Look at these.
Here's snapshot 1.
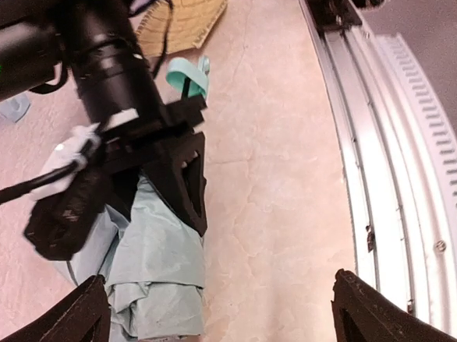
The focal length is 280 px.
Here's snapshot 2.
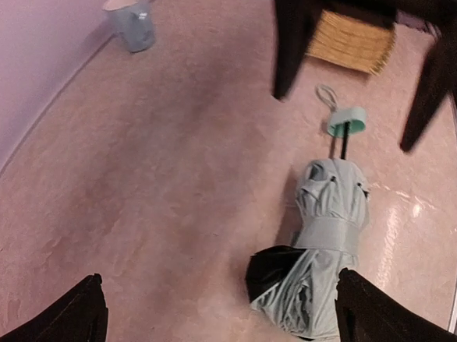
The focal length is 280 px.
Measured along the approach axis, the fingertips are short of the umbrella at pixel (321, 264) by 8.1 cm.
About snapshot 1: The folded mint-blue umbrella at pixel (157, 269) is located 6.9 cm from the end effector's fingertips.
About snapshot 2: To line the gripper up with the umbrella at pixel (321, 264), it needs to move 8.6 cm right.
